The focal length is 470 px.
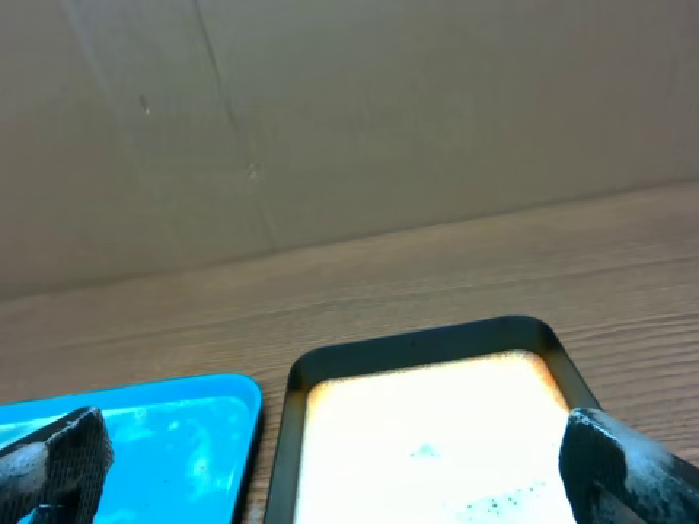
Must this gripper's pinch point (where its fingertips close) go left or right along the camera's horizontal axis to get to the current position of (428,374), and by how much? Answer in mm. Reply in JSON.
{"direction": "right", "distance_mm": 63}

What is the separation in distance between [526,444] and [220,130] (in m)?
0.484

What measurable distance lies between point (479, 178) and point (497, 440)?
15.03 inches

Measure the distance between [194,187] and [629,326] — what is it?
1.684 feet

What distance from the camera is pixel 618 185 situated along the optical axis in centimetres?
59.6

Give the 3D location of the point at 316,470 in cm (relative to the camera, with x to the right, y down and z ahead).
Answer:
(-2.1, 13.3, 29.9)

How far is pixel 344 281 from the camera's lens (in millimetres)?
545

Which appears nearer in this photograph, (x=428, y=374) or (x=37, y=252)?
(x=428, y=374)

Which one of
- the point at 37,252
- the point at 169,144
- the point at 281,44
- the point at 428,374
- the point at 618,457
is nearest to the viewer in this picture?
the point at 618,457

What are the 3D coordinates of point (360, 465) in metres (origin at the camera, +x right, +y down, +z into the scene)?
(0.007, 0.128, 0.298)

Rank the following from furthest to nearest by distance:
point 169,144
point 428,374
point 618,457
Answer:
point 169,144 → point 428,374 → point 618,457

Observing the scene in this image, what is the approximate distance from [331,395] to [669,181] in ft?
1.667

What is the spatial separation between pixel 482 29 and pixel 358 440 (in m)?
0.446

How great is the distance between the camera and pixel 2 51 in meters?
0.546

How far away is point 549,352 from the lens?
334 mm

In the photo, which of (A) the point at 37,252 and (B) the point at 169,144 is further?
(A) the point at 37,252

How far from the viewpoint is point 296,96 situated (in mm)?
561

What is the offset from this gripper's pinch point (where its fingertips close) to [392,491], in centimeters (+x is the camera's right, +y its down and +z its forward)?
(2.9, 9.9, 18.2)

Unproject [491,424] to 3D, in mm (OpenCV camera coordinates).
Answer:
(90, 104, 305)

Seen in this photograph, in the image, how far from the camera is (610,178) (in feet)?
1.942

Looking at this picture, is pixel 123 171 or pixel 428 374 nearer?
pixel 428 374

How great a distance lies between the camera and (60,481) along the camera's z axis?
0.079m

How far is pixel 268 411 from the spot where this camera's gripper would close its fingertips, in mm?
298

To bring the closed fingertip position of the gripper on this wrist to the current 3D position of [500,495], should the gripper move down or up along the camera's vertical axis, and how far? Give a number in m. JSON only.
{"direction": "down", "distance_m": 0.093}

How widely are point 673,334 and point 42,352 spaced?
63.6 centimetres

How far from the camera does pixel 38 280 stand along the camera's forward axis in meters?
0.715

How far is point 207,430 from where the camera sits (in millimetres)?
367
